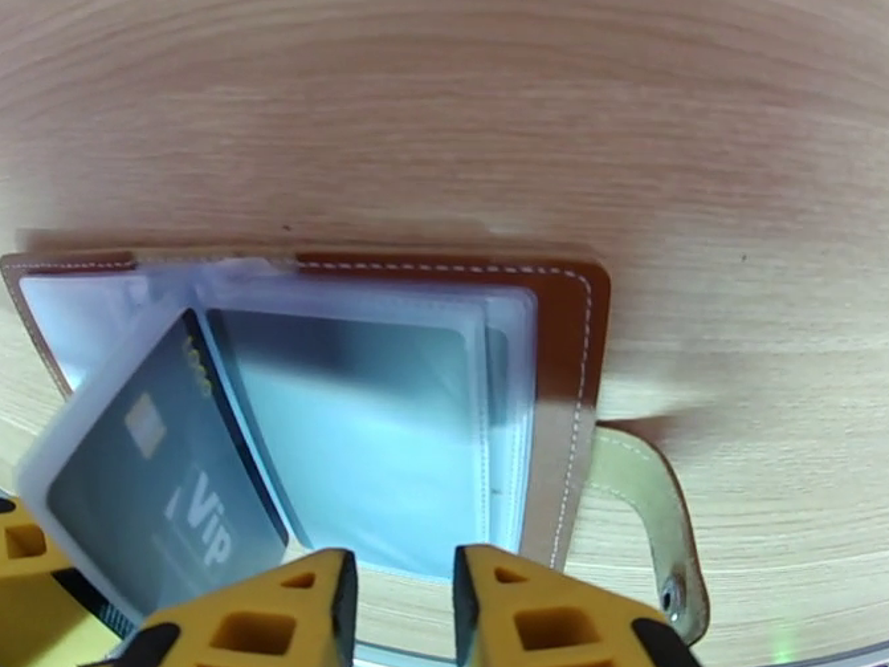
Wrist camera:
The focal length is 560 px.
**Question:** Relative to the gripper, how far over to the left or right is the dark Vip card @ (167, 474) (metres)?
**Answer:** left: 0.051 metres

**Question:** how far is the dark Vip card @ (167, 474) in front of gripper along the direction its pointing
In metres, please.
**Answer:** about 0.020 metres

